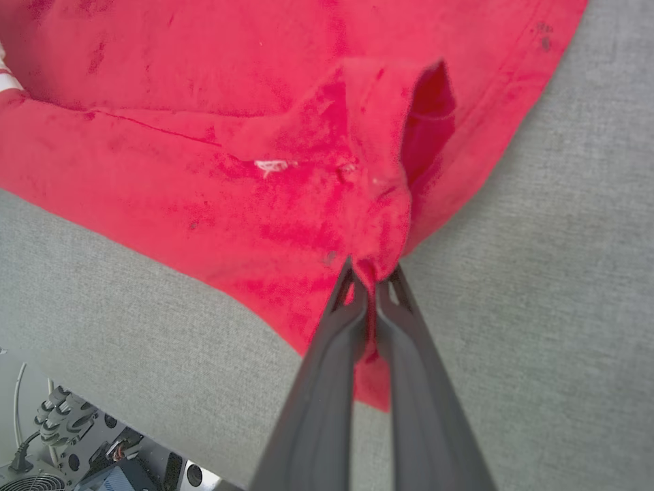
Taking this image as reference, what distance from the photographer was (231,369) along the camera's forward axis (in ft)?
0.61

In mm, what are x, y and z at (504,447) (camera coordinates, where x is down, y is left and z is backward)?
(85, -74, -131)

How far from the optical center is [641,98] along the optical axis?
4.56 inches

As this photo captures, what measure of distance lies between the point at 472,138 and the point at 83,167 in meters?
0.21

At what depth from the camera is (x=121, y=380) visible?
22.0 centimetres

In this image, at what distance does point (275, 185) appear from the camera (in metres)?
0.16

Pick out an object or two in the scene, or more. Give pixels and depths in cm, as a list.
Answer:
- red fabric (238, 171): 16.6 cm

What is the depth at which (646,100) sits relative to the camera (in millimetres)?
115

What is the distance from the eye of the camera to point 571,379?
0.12 m

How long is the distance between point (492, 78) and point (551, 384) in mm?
128

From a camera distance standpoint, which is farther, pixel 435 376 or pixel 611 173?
pixel 611 173

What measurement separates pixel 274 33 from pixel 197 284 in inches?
5.42

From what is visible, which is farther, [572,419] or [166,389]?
[166,389]

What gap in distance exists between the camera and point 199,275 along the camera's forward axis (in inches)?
7.21

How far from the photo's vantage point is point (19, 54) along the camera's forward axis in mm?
246

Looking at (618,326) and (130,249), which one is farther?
(130,249)

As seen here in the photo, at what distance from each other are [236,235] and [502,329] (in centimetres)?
12.8

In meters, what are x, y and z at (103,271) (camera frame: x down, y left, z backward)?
(0.016, 0.136, -0.219)
